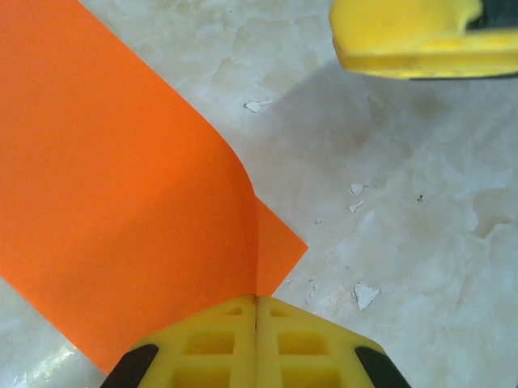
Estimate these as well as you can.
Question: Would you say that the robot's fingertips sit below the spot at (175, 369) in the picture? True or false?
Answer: False.

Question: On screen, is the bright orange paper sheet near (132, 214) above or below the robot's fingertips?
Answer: Above.

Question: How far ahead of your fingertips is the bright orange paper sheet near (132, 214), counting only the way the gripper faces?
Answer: 5.2 centimeters.

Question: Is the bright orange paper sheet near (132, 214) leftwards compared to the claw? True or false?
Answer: true

